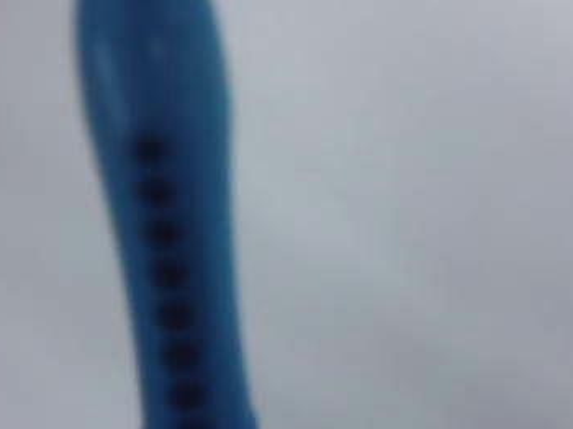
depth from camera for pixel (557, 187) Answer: Around 8.1in.
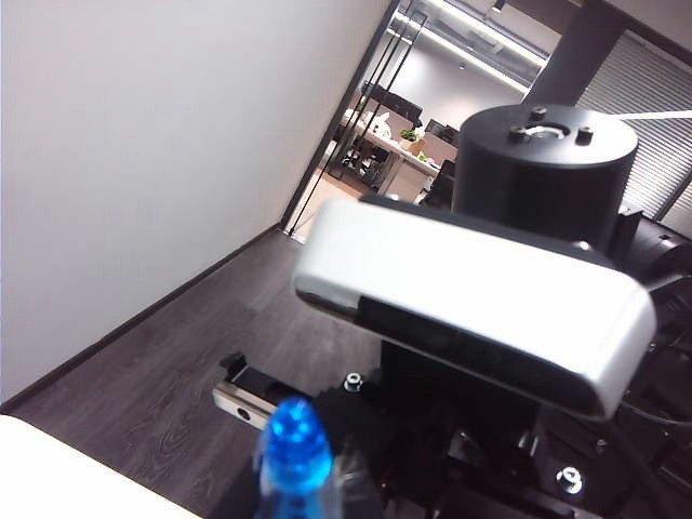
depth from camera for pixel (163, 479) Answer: Around 57.3in.
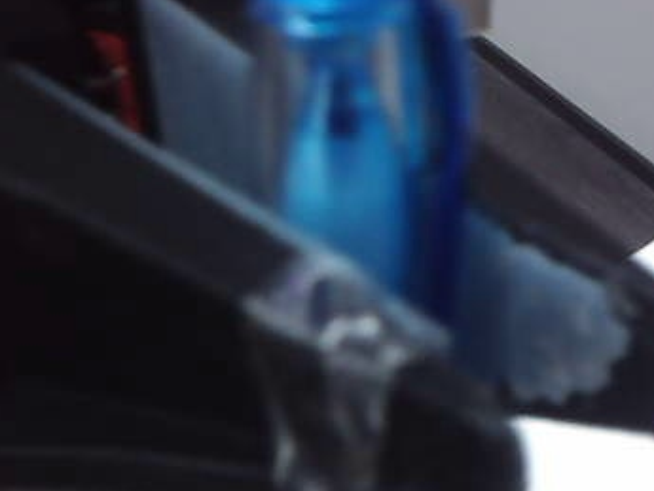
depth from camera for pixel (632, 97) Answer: Around 58.2in.
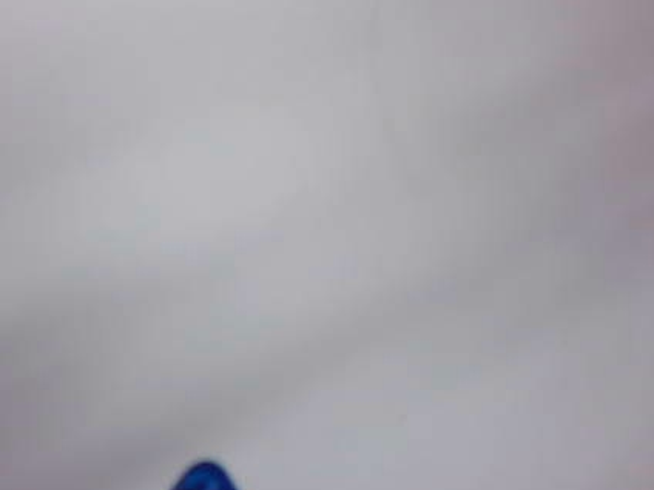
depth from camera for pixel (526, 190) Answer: Around 11.5in.
